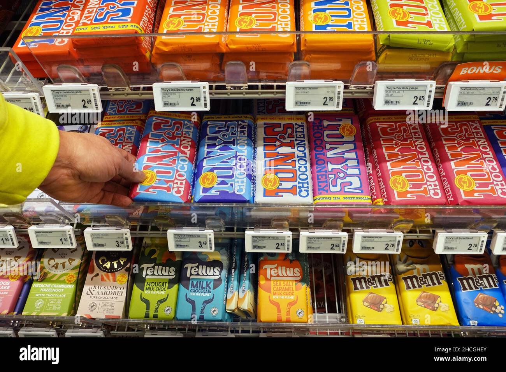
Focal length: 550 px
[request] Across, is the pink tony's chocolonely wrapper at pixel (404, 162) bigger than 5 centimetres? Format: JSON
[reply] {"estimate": true}
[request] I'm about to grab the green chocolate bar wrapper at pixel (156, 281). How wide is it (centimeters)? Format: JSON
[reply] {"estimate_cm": 7.2}
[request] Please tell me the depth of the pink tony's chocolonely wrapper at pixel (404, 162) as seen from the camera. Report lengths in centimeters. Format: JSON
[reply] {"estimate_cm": 85.2}
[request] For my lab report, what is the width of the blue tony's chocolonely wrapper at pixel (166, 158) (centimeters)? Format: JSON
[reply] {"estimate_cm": 8.8}
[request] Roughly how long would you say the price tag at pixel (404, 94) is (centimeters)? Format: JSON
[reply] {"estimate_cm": 8.2}
